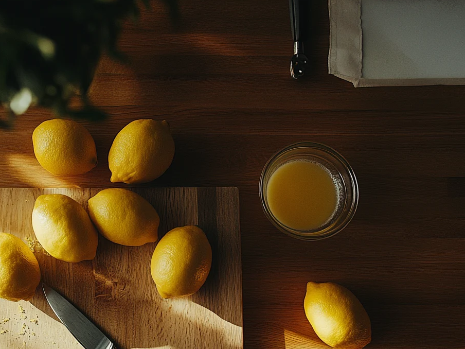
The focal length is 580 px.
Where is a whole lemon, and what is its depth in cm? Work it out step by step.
Location: (124, 216)
Edges: (89, 199), (158, 234)
Size in pixels = √((158 − 89)² + (234 − 199)²) = 77 px
True size ≈ 8.3 cm
Distance = focal length × true size / size in pixels = 580 × 8.3 / 77 = 62.5 cm
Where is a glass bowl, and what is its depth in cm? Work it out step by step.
Location: (336, 172)
Edges: (286, 147), (344, 227)
Size in pixels = √((344 − 286)² + (227 − 147)²) = 99 px
True size ≈ 11.2 cm
Distance = focal length × true size / size in pixels = 580 × 11.2 / 99 = 65.6 cm
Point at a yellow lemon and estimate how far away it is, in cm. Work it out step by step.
Location: (181, 262)
Edges: (167, 298), (195, 226)
Size in pixels = √((195 − 167)² + (298 − 226)²) = 77 px
True size ≈ 8.1 cm
Distance = focal length × true size / size in pixels = 580 × 8.1 / 77 = 61.0 cm
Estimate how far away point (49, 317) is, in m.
0.657
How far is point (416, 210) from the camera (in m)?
0.688
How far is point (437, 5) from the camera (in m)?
0.696
